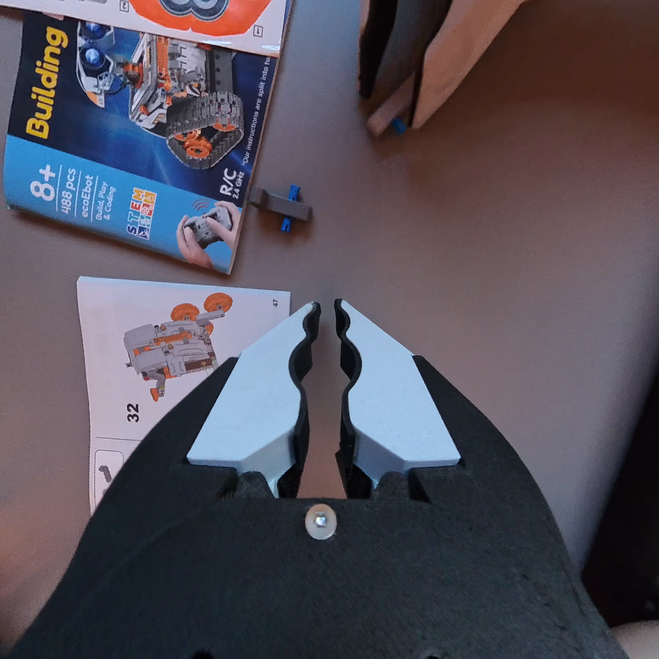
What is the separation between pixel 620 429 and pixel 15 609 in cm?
44.9

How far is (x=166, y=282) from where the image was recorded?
162 millimetres

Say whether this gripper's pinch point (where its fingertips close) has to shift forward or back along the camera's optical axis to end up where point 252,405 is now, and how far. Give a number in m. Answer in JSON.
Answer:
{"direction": "back", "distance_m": 0.075}

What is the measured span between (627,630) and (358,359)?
0.272 m

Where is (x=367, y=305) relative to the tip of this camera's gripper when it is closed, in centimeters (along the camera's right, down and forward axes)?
(2.3, 0.0, 1.0)

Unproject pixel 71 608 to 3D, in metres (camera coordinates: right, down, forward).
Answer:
(-0.041, 0.044, 0.044)

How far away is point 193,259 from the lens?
0.154 meters

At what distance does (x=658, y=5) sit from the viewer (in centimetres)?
13.2

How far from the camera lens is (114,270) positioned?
161mm

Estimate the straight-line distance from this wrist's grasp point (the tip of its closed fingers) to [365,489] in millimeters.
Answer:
126

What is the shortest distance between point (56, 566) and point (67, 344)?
0.562 feet

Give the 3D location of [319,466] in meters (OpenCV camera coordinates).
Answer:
(-0.007, 0.091, 0.183)

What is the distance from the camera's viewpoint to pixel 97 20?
134 millimetres

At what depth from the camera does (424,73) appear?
11.2 cm

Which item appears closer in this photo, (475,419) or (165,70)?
(475,419)

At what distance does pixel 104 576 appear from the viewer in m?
0.047

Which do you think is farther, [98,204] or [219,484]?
[98,204]

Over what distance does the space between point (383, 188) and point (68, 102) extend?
0.167 metres

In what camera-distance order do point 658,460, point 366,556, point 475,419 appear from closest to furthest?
1. point 366,556
2. point 475,419
3. point 658,460

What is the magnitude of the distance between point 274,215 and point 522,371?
0.570 feet

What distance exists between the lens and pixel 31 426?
0.180 meters

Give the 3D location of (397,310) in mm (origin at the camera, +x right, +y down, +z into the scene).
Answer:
(40, -11, 163)

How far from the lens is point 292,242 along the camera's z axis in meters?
0.156

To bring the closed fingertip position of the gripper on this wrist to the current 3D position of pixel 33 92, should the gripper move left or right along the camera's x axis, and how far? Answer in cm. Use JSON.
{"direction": "left", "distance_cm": 14.9}

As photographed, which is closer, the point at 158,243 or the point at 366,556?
the point at 366,556

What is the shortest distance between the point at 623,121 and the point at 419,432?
199 mm

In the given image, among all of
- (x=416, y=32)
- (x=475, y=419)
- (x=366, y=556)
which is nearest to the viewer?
(x=366, y=556)
